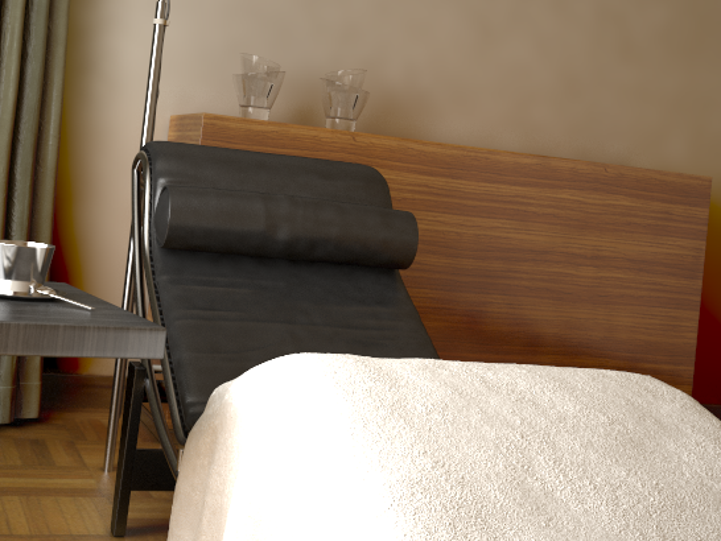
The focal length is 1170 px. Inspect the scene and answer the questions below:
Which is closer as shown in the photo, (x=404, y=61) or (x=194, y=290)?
(x=194, y=290)

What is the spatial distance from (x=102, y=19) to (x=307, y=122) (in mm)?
718

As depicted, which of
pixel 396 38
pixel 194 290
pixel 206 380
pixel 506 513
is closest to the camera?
pixel 506 513

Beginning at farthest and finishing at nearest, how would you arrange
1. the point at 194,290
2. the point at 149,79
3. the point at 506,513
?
the point at 149,79, the point at 194,290, the point at 506,513

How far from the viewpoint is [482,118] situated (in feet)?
12.8

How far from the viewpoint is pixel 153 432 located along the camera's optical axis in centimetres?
327

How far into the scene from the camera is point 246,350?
2242mm

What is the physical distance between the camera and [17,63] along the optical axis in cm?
299

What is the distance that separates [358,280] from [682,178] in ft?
5.14

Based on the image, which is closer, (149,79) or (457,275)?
(149,79)

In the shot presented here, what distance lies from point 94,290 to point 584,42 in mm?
1871

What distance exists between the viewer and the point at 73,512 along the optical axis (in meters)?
2.49

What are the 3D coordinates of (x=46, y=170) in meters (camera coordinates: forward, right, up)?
(3.17, -0.86, 0.27)

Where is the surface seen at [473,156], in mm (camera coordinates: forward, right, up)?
(3425, 332, 336)

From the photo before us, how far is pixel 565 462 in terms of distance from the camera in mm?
1413

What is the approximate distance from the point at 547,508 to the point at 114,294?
7.88 feet

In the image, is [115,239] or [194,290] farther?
[115,239]

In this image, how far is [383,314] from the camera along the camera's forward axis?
2469mm

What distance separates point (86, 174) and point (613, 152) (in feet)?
6.03

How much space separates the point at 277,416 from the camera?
148 cm

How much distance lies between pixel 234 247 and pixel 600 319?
1.59 m

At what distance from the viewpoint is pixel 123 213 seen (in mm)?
3501

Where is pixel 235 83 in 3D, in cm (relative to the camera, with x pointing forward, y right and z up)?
(329, -36, 53)
